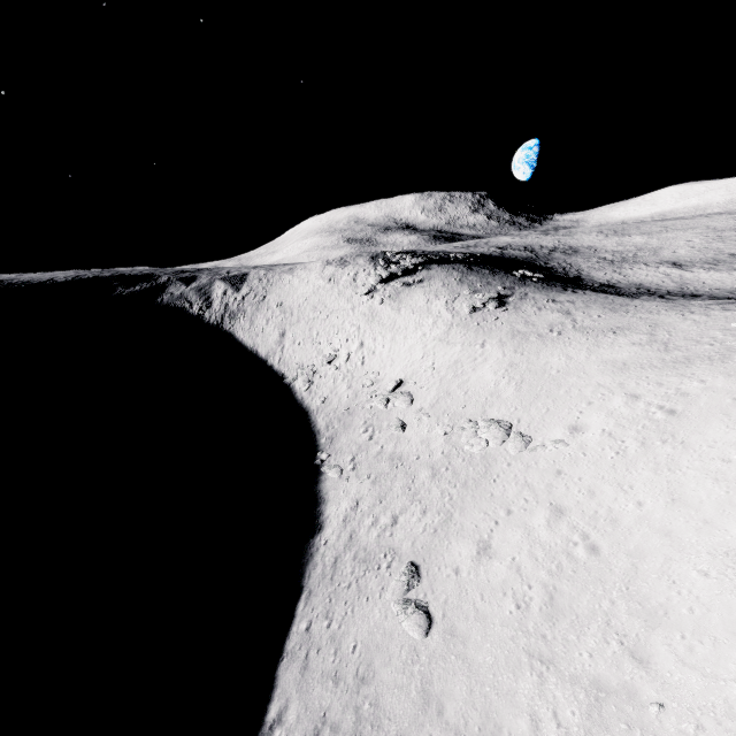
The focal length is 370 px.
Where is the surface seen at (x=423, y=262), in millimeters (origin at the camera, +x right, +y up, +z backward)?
(6910, 13037, -45594)

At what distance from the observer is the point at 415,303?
130ft

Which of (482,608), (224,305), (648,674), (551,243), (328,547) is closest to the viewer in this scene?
(648,674)

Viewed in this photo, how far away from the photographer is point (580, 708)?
27.9 feet

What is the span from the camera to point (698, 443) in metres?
13.9

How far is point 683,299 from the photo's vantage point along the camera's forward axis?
30828 millimetres

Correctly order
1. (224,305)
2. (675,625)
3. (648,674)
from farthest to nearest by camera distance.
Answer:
(224,305)
(675,625)
(648,674)

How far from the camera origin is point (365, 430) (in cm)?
2766

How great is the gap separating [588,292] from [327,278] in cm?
2910

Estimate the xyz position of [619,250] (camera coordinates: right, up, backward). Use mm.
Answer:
(43593, 20450, -63844)

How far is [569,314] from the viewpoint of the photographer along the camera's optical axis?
30.8m

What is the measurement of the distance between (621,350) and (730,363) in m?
6.08

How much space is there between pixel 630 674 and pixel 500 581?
452 cm

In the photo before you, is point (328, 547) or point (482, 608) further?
point (328, 547)

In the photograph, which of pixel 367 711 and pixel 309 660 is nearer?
pixel 367 711

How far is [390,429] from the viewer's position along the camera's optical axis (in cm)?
2670

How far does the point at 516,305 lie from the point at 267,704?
3359cm

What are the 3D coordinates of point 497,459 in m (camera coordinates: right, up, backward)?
(6.80, -4.81, -19.34)

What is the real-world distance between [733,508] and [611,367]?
12.3m

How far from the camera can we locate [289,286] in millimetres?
47219

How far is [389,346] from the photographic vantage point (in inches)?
1410

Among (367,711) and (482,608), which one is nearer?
(367,711)

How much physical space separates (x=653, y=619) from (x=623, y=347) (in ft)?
59.4
